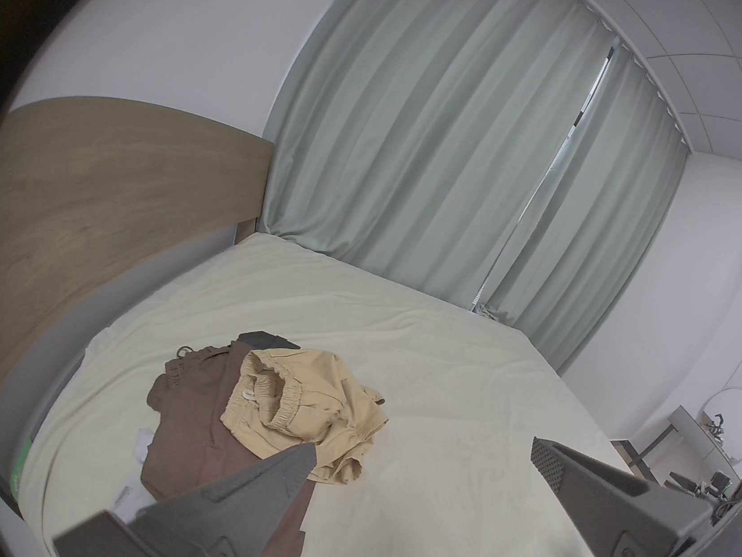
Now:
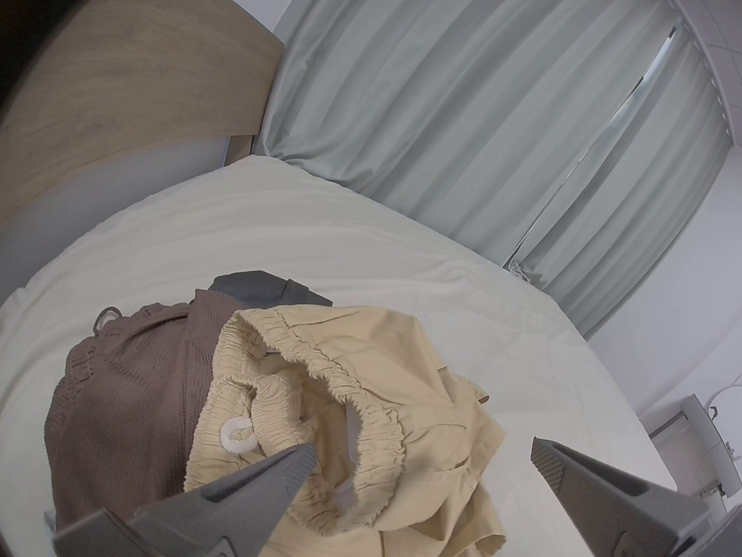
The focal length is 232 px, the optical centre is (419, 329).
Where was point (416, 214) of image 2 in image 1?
[388, 273]
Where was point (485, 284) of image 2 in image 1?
[437, 327]
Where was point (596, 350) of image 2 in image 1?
[579, 376]
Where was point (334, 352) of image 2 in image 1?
[291, 369]
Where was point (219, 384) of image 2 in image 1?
[243, 377]
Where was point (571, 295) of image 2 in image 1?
[542, 326]
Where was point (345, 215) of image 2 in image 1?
[323, 283]
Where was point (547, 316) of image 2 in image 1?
[504, 349]
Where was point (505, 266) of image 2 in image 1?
[472, 308]
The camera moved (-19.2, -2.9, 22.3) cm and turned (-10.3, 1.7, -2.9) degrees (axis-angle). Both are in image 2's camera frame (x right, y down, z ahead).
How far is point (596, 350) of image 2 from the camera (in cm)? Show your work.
In image 1: (579, 376)
Lens distortion: too large to triangulate
Estimated depth ≈ 187.3 cm
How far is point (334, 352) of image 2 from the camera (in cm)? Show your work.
In image 1: (291, 369)
Lens distortion: too large to triangulate
Estimated depth ≈ 16.3 cm
